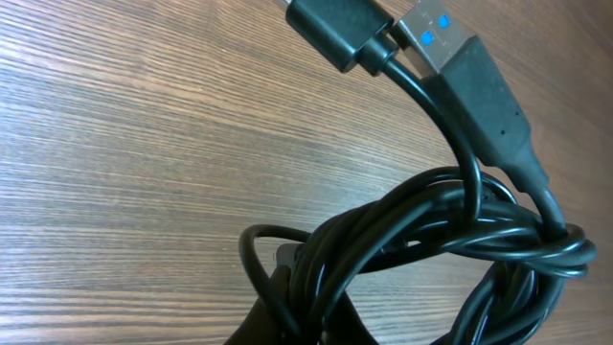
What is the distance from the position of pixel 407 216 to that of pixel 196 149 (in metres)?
0.164

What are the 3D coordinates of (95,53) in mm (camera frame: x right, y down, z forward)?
(-126, -71, 182)

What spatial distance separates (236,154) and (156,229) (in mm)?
72

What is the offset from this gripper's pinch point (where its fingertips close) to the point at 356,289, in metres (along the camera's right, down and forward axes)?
(0.046, 0.072, 0.187)

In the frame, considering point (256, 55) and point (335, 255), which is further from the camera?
point (256, 55)

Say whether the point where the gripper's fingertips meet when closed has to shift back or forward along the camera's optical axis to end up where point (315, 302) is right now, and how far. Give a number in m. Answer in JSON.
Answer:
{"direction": "back", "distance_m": 0.021}

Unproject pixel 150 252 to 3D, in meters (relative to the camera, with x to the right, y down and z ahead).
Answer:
(-0.102, 0.052, 0.202)

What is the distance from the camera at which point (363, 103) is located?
0.900 feet

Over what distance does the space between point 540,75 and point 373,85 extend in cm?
28.4

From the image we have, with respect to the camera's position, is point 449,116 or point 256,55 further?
point 256,55

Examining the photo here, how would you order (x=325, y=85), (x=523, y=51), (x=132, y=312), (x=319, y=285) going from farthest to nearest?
(x=523, y=51) → (x=325, y=85) → (x=132, y=312) → (x=319, y=285)

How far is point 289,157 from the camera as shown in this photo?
244mm

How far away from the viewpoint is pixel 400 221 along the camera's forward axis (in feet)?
0.284

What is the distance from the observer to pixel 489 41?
13.86 inches

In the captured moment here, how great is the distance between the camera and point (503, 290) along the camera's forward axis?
4.11 inches

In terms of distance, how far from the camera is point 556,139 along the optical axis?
43.4 cm

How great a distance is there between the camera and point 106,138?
187 mm

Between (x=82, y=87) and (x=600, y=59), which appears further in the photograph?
(x=600, y=59)

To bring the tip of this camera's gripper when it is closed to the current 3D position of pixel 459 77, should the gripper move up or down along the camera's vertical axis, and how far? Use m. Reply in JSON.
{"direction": "up", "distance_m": 0.060}

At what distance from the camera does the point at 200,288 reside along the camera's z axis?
0.218m

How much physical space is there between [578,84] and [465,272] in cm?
34.3

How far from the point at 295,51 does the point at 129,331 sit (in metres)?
0.228

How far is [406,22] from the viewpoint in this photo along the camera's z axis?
3.16 inches

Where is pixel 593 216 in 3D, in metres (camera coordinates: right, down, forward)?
(0.466, 0.069, 0.500)

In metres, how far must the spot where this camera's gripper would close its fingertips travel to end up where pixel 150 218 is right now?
0.146

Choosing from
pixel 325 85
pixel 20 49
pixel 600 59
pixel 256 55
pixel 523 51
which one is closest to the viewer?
pixel 20 49

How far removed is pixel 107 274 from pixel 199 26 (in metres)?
0.171
